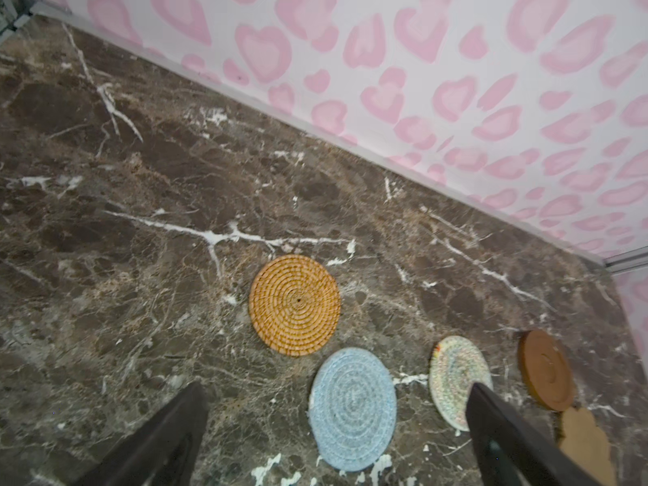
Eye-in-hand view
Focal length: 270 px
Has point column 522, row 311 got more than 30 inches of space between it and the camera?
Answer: no
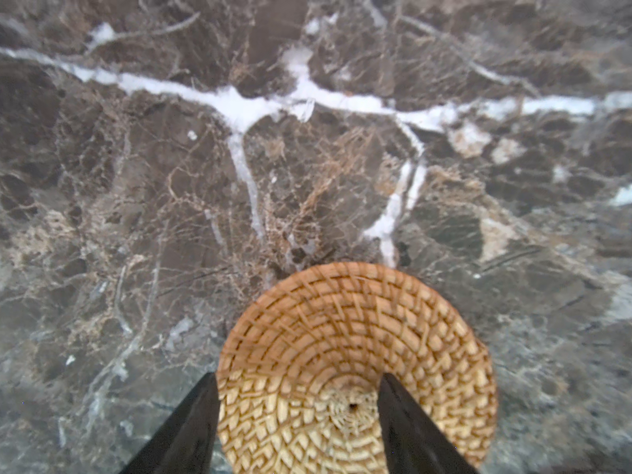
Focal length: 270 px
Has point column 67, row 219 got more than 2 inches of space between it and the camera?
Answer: yes
